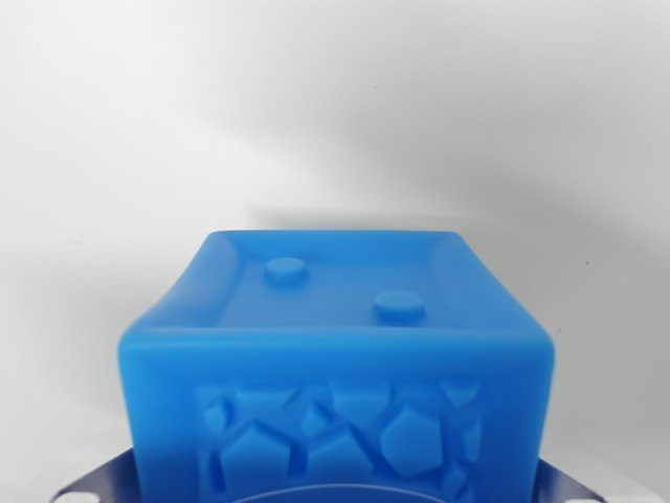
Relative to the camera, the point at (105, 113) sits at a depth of 13.3 cm.
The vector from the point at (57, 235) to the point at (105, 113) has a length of 3.5 cm.
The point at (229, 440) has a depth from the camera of 7.3 cm.
